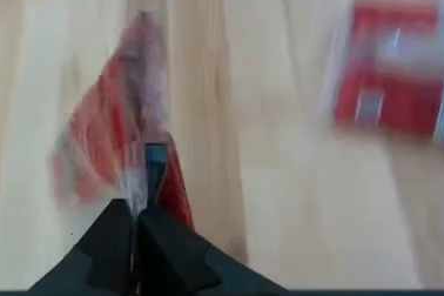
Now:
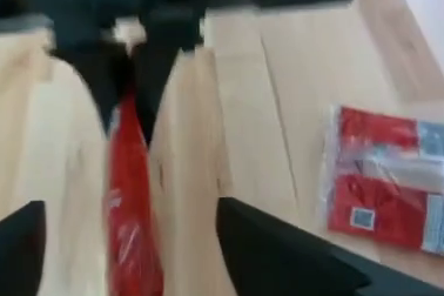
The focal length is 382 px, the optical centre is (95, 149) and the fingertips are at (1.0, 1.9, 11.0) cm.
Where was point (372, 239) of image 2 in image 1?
[381, 133]
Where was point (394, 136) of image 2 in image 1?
[410, 27]
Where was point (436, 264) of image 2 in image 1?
out of view
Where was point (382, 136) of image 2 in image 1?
[397, 29]
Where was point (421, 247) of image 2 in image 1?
[431, 136]
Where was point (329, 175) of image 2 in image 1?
[336, 71]
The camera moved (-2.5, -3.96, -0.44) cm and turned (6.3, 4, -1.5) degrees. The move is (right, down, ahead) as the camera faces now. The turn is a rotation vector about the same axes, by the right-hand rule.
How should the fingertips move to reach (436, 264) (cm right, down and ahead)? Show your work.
In image 1: out of view, so can't triangulate
Depth ≈ 23.4 cm
Right of the camera ≈ 21.2 cm
Down from the camera ≈ 7.2 cm
From the fingertips = (right, down, depth) - fingertips = (21.2, 7.2, 23.4) - (1.0, 1.9, 11.0) = (20.2, 5.3, 12.4) cm
Would the fingertips close on that exact spot? no
